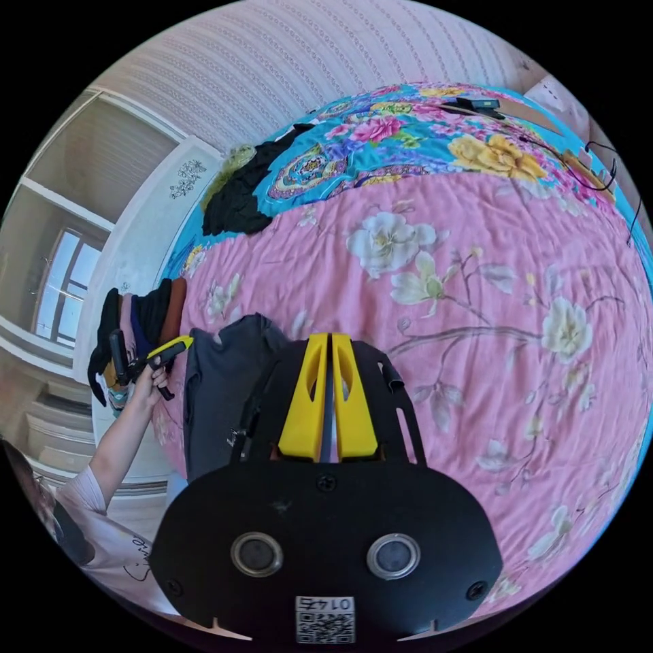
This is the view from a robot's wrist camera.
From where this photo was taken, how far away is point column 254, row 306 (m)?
0.39 m.
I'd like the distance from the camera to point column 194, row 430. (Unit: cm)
40 cm.
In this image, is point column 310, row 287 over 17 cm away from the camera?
Yep.
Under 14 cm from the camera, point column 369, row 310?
Nope.
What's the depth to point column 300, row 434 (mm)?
63 mm.
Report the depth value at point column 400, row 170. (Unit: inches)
12 in.
